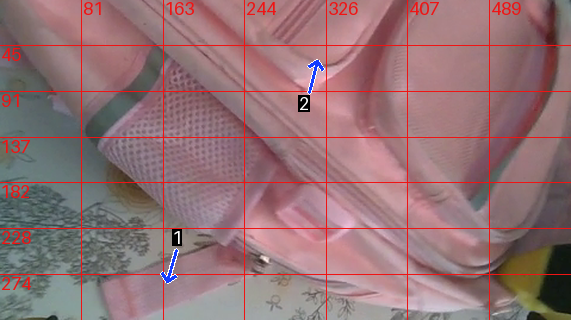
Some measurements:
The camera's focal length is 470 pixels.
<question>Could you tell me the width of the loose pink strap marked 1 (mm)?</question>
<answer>26 millimetres</answer>
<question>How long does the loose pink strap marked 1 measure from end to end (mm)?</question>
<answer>88 millimetres</answer>
